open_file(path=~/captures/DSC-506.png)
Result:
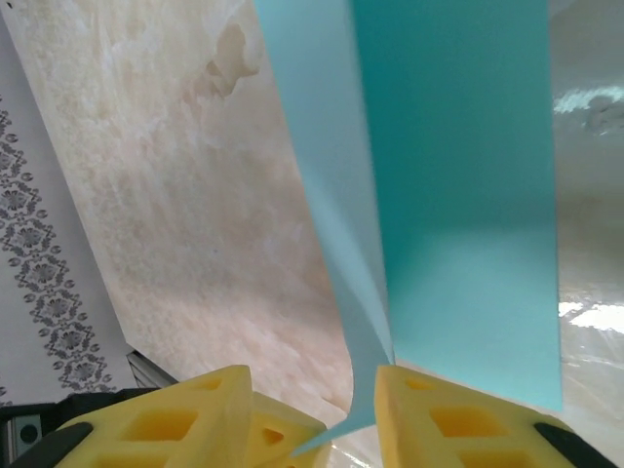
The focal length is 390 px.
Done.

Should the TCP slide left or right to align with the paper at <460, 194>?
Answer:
right
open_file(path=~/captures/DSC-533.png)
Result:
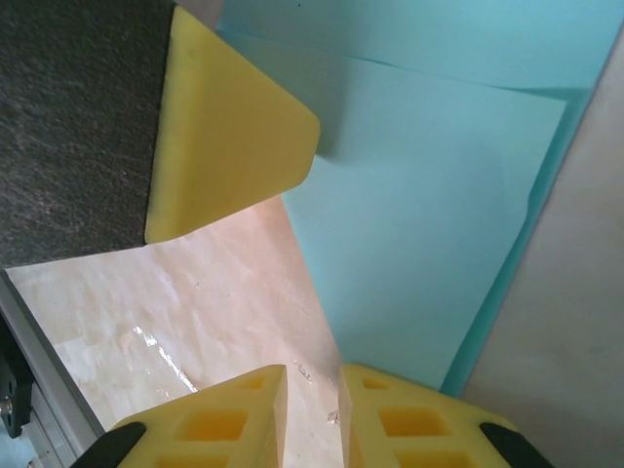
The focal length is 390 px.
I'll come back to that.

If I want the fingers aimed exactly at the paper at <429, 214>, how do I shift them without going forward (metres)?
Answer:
right 0.024; up 0.041
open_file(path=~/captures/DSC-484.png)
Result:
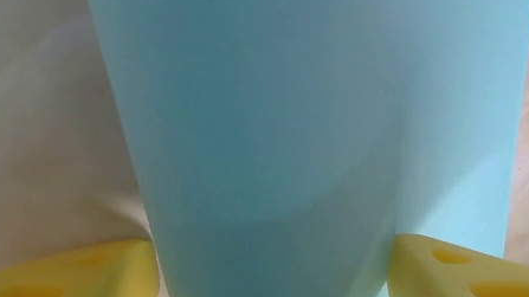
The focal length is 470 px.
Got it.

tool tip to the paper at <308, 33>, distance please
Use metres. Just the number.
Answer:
0.046
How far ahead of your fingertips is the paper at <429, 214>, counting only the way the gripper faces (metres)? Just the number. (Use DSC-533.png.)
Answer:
0.007
